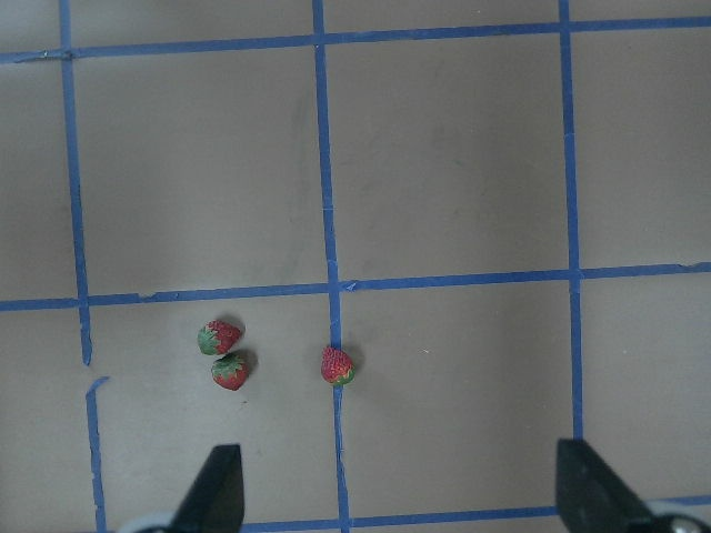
Question: distance camera the spot at pixel column 366, row 308
[centimetres]
Answer: 50.7 centimetres

Question: Depth estimate for the spot at pixel column 517, row 258, please. [centimetres]
Answer: 50.6 centimetres

Question: Report the depth value at the spot at pixel column 234, row 404. [centimetres]
Answer: 51.1 centimetres

